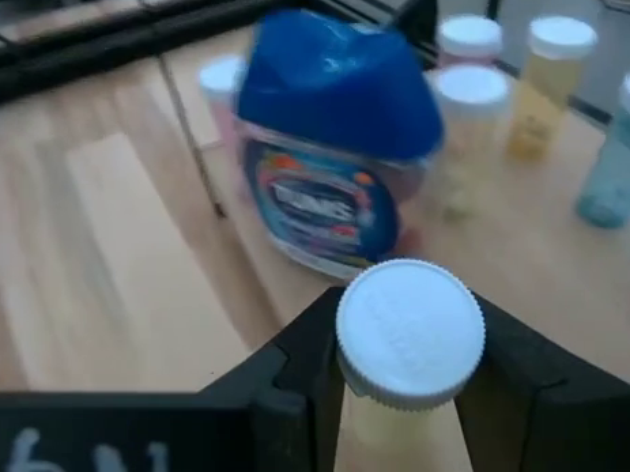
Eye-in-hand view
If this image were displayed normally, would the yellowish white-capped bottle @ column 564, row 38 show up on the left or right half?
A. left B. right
B

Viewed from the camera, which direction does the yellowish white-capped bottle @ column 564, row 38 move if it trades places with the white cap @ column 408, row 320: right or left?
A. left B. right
A

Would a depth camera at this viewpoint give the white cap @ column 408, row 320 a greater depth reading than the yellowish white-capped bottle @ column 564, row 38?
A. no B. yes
A

